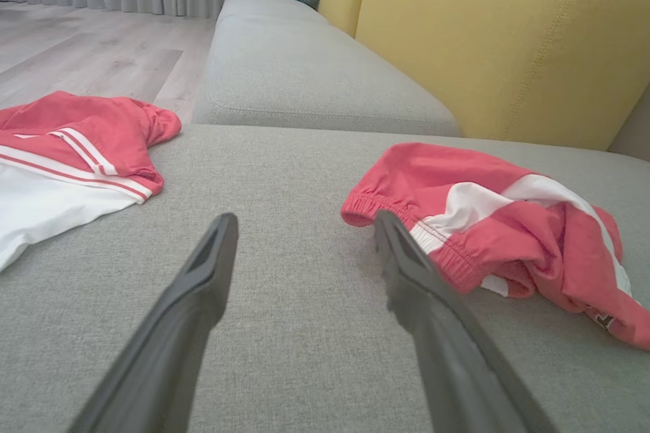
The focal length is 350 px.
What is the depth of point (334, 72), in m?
0.787
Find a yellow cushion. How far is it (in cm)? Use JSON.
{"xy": [527, 30], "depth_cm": 63.4}
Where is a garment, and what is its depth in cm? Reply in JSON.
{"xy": [518, 239], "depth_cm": 21.7}
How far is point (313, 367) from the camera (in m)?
0.203
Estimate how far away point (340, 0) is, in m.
1.787
